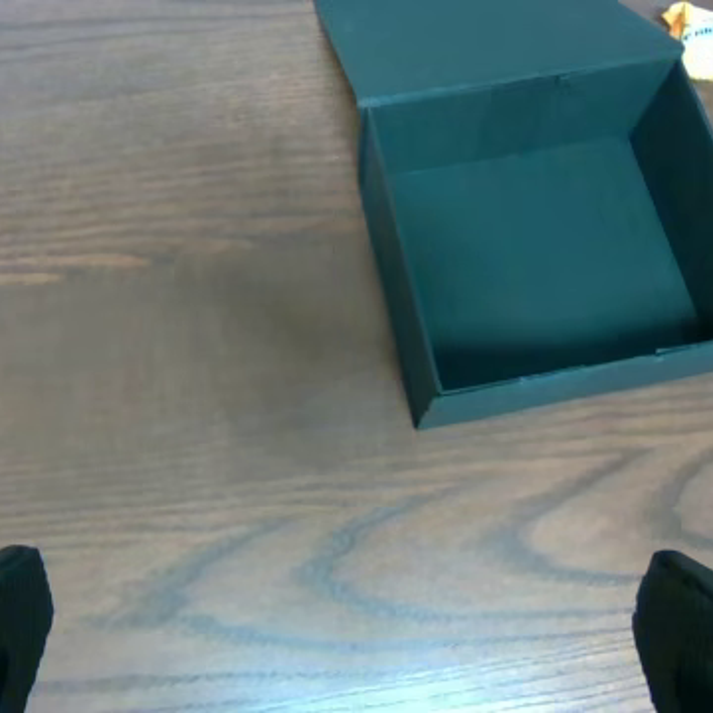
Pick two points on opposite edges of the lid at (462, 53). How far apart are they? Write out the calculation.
Actual span ~ 20.9 cm
Edges: (337, 53), (680, 53)
Span in the image = 680 - 337 = 343 px
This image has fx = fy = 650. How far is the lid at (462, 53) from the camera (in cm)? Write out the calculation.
Distance = focal length * actual span / span in the image = 650 * 20.9 / 343 = 39.6 cm
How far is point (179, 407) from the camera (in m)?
0.402
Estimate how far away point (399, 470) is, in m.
0.388
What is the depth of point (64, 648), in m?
0.360
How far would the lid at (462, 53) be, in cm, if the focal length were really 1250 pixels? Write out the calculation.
Distance = focal length * actual span / span in the image = 1250 * 20.9 / 343 = 76.2 cm
